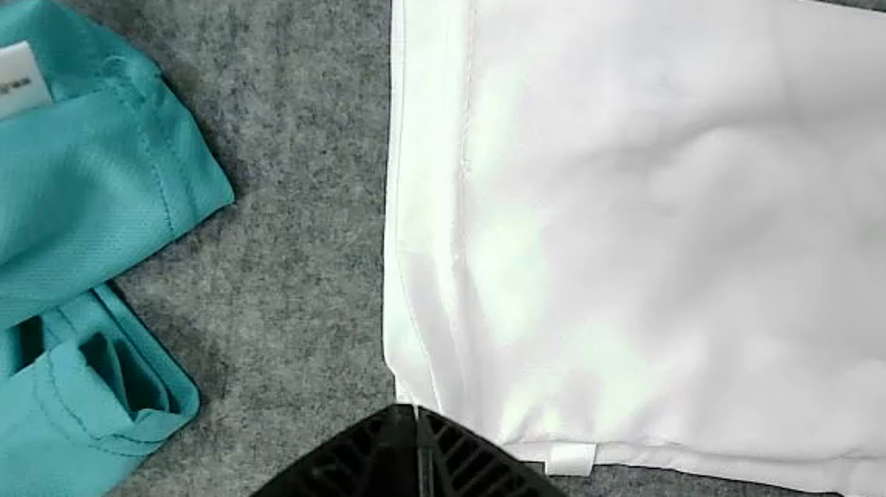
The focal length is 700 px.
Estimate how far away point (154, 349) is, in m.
0.217
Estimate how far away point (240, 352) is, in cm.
21.8
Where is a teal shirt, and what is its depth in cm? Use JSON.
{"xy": [73, 178], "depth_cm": 17.8}
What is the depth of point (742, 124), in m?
0.201
